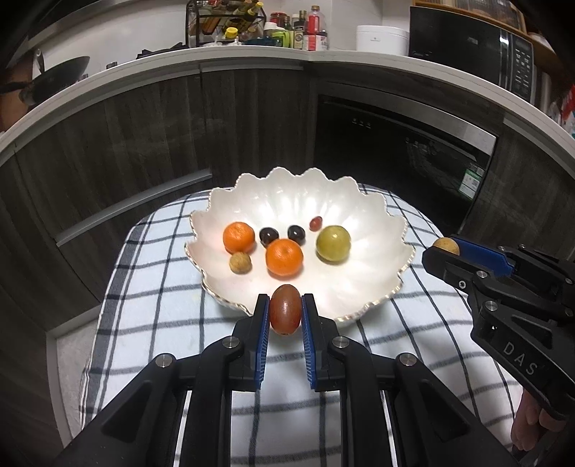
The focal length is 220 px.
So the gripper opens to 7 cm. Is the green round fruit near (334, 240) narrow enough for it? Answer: Yes.
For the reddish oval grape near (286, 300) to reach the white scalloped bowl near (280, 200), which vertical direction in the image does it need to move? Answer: Up.
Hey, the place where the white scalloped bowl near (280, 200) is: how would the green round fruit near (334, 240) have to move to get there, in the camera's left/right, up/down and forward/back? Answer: Left 7.1 cm, up 7.0 cm, forward 9.2 cm.
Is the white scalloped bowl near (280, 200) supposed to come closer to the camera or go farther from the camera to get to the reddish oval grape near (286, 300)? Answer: Closer.
